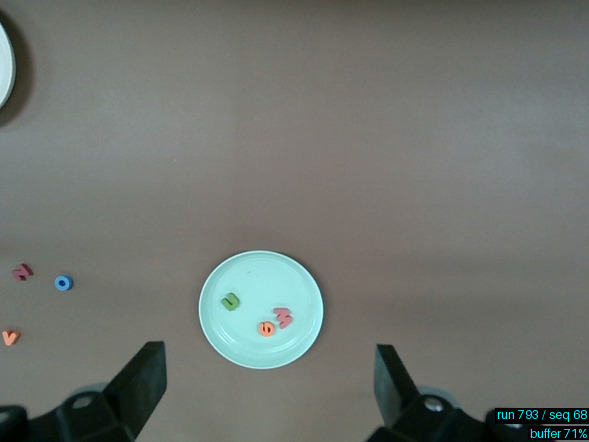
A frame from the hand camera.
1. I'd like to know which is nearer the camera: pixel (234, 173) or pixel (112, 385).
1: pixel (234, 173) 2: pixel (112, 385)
2: pixel (112, 385)
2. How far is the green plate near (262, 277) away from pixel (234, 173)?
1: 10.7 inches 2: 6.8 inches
2: 6.8 inches
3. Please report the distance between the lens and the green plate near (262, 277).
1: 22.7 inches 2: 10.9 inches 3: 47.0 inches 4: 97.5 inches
1: 22.7 inches
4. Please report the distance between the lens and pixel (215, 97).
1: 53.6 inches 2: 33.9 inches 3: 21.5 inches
3: 21.5 inches
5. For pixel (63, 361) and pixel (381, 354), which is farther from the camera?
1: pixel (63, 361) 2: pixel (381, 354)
1: pixel (63, 361)
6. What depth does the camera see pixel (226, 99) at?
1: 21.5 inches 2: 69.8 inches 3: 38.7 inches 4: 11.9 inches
1: 21.5 inches
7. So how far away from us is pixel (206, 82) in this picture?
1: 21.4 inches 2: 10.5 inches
1: 21.4 inches
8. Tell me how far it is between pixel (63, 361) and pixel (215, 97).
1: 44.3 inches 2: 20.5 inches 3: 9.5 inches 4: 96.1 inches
2: 20.5 inches
